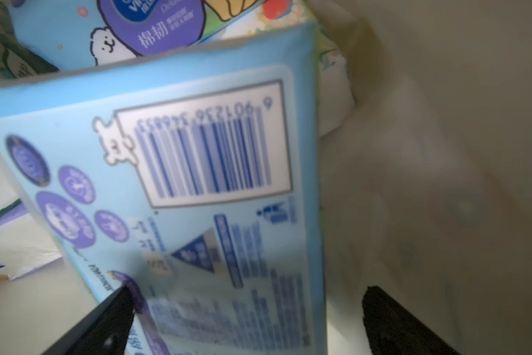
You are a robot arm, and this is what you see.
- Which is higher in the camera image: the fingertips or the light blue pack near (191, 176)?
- The light blue pack near (191, 176) is higher in the camera image.
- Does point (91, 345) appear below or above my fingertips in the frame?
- Point (91, 345) appears below the fingertips in the frame.
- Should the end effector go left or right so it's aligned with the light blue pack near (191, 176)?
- Left, no doubt.
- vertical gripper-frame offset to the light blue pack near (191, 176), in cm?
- 5.6 cm up.
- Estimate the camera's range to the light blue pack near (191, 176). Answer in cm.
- Approximately 6.6 cm.
